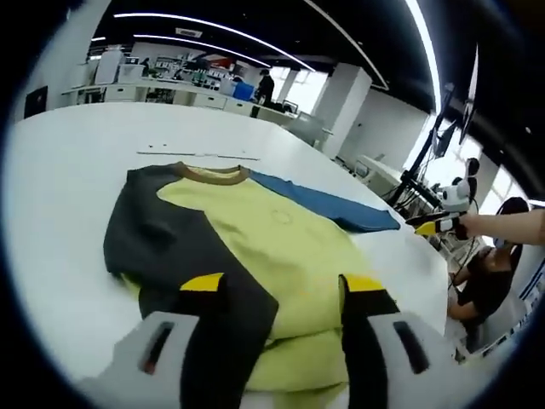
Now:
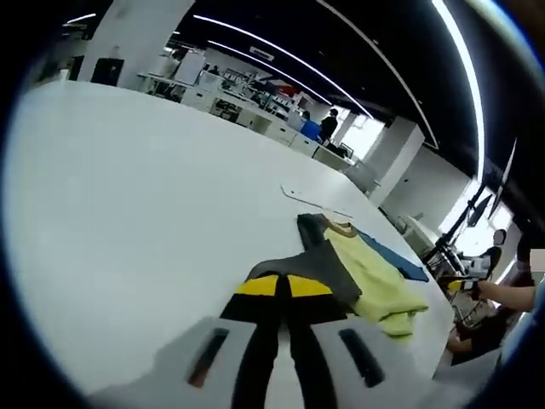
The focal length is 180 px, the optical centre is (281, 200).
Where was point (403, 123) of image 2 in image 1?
[345, 68]
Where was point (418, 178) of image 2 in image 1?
[372, 121]
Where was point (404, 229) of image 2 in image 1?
[366, 173]
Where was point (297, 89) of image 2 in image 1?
[233, 60]
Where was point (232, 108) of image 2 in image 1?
[166, 94]
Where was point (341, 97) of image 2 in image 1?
[277, 57]
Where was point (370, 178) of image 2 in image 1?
[318, 128]
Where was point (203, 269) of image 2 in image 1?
out of view
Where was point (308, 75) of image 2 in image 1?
[240, 42]
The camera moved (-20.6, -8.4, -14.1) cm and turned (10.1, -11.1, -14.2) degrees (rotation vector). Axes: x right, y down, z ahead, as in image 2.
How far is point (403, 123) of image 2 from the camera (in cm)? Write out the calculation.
Match in image 1: (345, 68)
Lens distortion: too large to triangulate
Depth ≈ 353.7 cm
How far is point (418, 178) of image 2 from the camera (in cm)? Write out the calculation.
Match in image 1: (372, 121)
Lens distortion: too large to triangulate
Depth ≈ 398.6 cm
